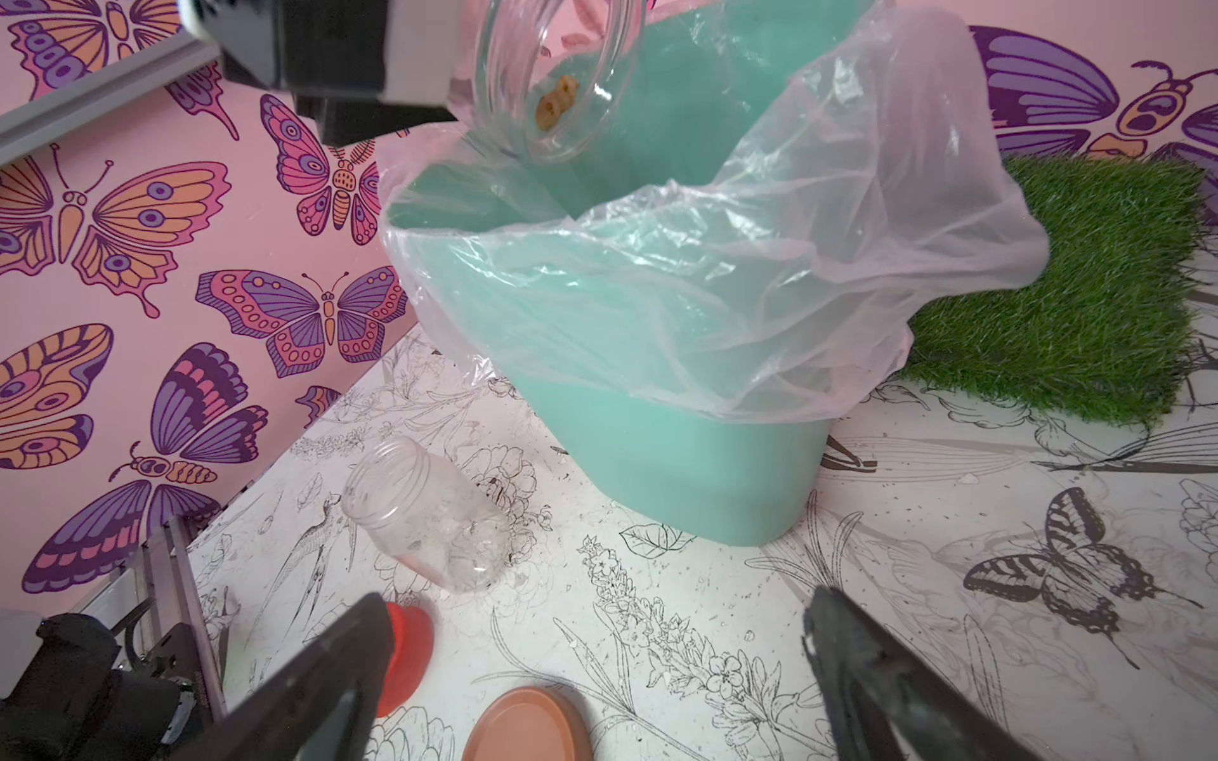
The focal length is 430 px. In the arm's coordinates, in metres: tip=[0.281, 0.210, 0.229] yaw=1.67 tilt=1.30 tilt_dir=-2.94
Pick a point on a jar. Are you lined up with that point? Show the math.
Jar: pixel (420, 508)
Spot straight below the gripper: below the picture
Gap right in the picture ≈ -0.171 m
Gap up in the picture ≈ 0.119 m
Picture right, in the arm's axes = (cos(yaw), sin(yaw)) = (cos(1.67), sin(1.67)) = (-0.099, 0.995)
Picture up, in the arm's axes = (-sin(yaw), cos(yaw)) = (-0.995, -0.099)
Move = gap right · picture right + gap up · picture up = -0.171 · (-0.099, 0.995) + 0.119 · (-0.995, -0.099) = (-0.101, -0.182) m
Goal = tip + move = (0.281, 0.210) + (-0.101, -0.182) = (0.180, 0.028) m
Length of the move = √((-0.101)² + (-0.182)²) = 0.208 m
Lined up (within 0.02 m)? 0.208 ≥ 0.02, so no
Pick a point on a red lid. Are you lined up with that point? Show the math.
Red lid: pixel (412, 622)
Spot straight below the gripper: below the picture
Gap right in the picture ≈ -0.235 m
Gap up in the picture ≈ 0.088 m
Picture right, in the arm's axes = (cos(yaw), sin(yaw)) = (cos(1.67), sin(1.67)) = (-0.099, 0.995)
Picture up, in the arm's axes = (-sin(yaw), cos(yaw)) = (-0.995, -0.099)
Move = gap right · picture right + gap up · picture up = -0.235 · (-0.099, 0.995) + 0.088 · (-0.995, -0.099) = (-0.064, -0.243) m
Goal = tip + move = (0.281, 0.210) + (-0.064, -0.243) = (0.217, -0.033) m
Length of the move = √((-0.064)² + (-0.243)²) = 0.251 m
Lined up (within 0.02 m)? 0.251 ≥ 0.02, so no
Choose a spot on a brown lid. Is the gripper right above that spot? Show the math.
Brown lid: pixel (530, 727)
Spot straight below the gripper: below the picture
Gap right in the picture ≈ -0.123 m
Gap up in the picture ≈ 0.019 m
Picture right, in the arm's axes = (cos(yaw), sin(yaw)) = (cos(1.67), sin(1.67)) = (-0.099, 0.995)
Picture up, in the arm's axes = (-sin(yaw), cos(yaw)) = (-0.995, -0.099)
Move = gap right · picture right + gap up · picture up = -0.123 · (-0.099, 0.995) + 0.019 · (-0.995, -0.099) = (-0.007, -0.124) m
Goal = tip + move = (0.281, 0.210) + (-0.007, -0.124) = (0.274, 0.086) m
Length of the move = √((-0.007)² + (-0.124)²) = 0.124 m
Lined up (within 0.02 m)? 0.124 ≥ 0.02, so no
